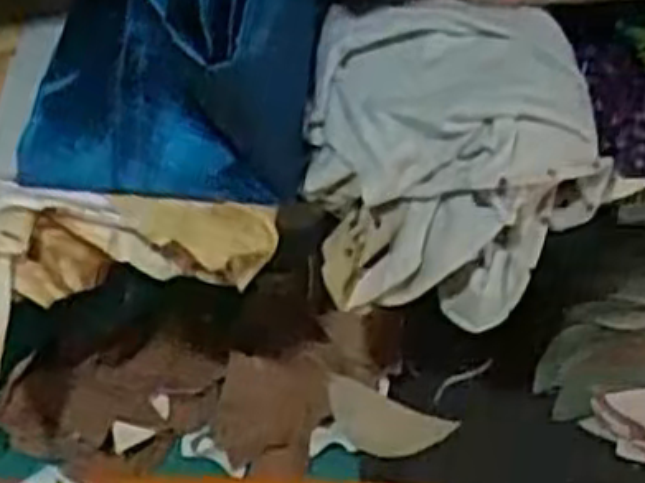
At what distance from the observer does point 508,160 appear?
26.97 inches

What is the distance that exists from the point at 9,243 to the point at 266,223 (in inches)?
6.59

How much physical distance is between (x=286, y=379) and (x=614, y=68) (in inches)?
14.43

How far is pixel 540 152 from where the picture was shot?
694 millimetres

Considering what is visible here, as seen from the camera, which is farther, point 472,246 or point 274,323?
point 274,323

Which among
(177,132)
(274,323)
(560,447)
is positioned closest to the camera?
(177,132)

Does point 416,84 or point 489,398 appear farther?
point 489,398

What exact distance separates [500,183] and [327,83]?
0.132m

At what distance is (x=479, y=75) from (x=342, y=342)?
0.983 feet

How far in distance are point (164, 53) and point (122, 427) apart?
335mm

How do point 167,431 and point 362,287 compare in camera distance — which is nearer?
point 362,287

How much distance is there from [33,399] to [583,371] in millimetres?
452

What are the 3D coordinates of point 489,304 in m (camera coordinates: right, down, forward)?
(0.112, 0.042, 0.756)

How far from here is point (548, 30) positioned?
2.508 ft

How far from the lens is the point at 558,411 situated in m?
0.921

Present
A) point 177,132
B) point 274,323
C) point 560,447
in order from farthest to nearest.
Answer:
point 274,323
point 560,447
point 177,132

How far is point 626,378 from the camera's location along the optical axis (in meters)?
0.917

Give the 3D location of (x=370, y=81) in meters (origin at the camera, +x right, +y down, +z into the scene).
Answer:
(0.031, -0.101, 0.728)

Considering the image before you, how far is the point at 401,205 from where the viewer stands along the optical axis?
0.728 metres

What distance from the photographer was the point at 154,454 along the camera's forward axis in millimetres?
921

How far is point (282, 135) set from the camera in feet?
2.451

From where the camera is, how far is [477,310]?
75.9cm

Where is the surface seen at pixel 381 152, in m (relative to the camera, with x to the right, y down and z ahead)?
(0.038, -0.056, 0.723)
